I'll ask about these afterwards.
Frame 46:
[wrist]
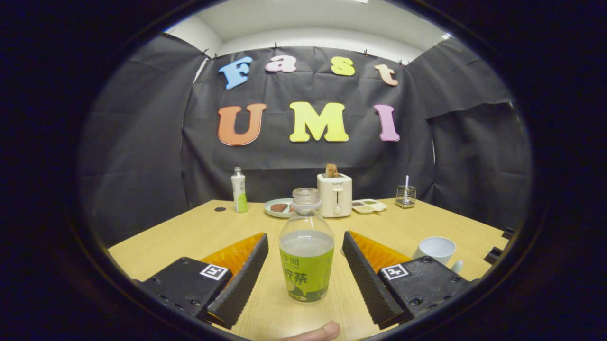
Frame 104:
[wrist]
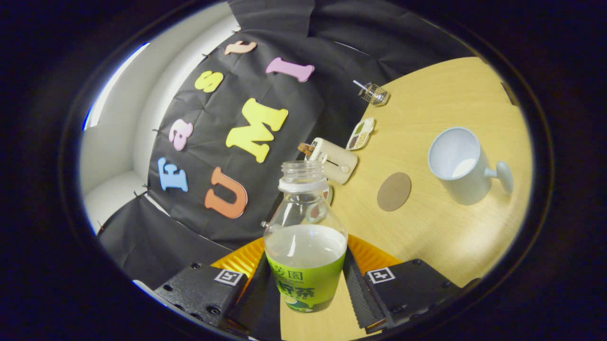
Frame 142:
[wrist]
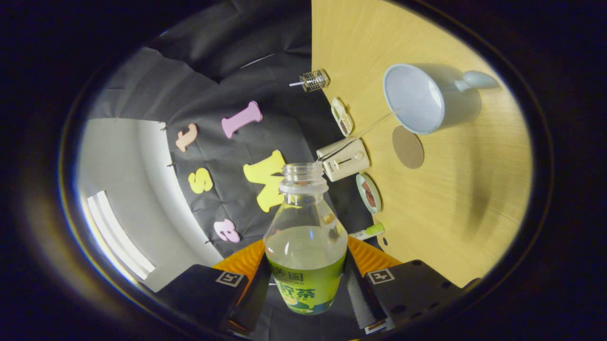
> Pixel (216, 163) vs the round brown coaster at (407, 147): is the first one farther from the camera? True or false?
True.
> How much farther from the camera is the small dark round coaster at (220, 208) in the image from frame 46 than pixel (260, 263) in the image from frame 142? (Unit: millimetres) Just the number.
506
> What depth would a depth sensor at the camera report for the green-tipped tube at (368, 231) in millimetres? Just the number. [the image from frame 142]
600
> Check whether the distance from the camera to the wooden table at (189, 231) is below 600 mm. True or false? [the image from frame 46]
True.
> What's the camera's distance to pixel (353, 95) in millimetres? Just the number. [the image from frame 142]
460
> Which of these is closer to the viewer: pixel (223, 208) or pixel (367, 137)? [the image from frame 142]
pixel (367, 137)
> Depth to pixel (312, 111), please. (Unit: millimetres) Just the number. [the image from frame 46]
851
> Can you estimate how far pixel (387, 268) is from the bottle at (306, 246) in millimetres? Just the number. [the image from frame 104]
55
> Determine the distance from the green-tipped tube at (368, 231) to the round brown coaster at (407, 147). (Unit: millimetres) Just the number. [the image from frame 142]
472
